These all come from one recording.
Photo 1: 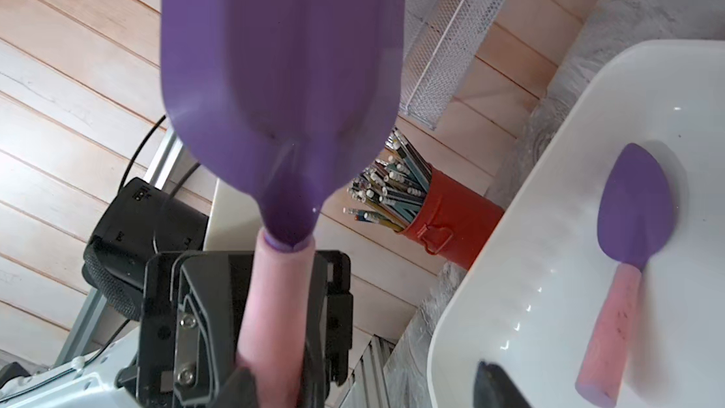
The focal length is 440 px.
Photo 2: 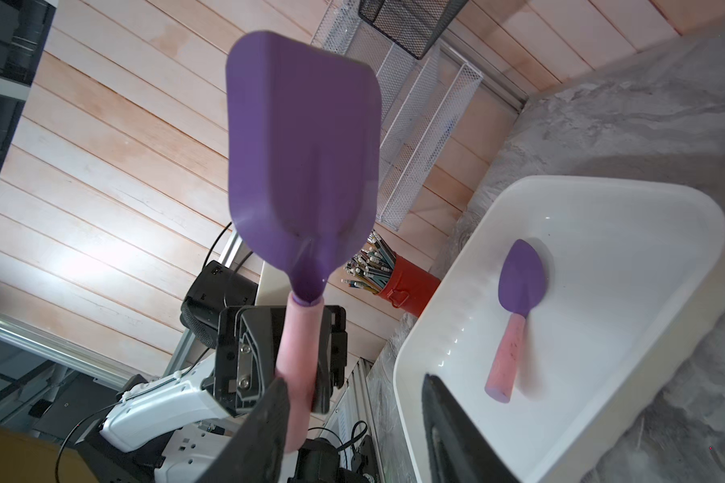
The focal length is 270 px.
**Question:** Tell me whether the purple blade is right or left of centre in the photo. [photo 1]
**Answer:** right

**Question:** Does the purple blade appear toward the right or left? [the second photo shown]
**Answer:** right

